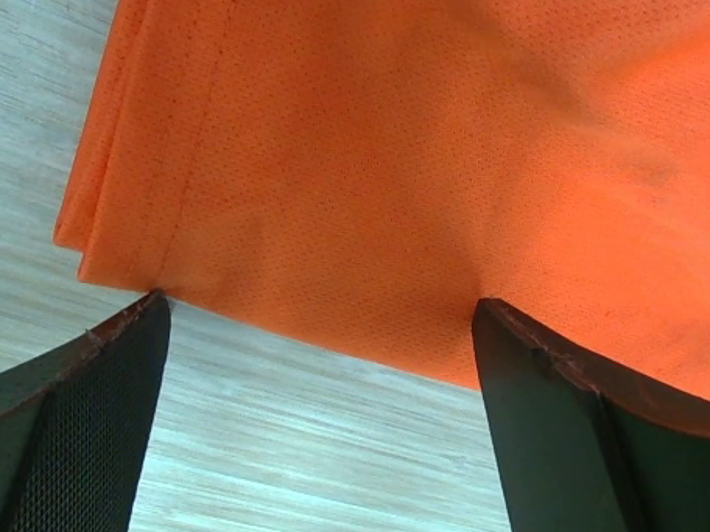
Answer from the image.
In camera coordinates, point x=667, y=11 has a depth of 0.13 meters.
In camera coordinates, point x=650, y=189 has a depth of 0.15 meters.
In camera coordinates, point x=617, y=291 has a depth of 0.16 meters.
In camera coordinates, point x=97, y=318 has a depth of 0.15 meters.
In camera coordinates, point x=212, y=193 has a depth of 0.13 meters.
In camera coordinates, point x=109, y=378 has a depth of 0.11 meters.
